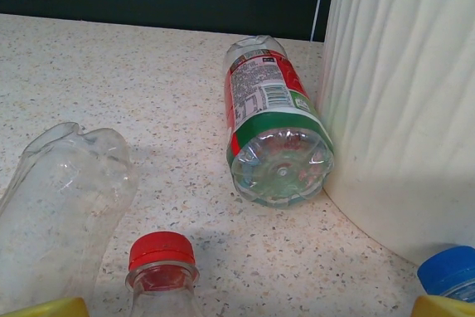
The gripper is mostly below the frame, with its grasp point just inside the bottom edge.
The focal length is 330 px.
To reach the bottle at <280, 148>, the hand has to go right.
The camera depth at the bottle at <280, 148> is 174mm.
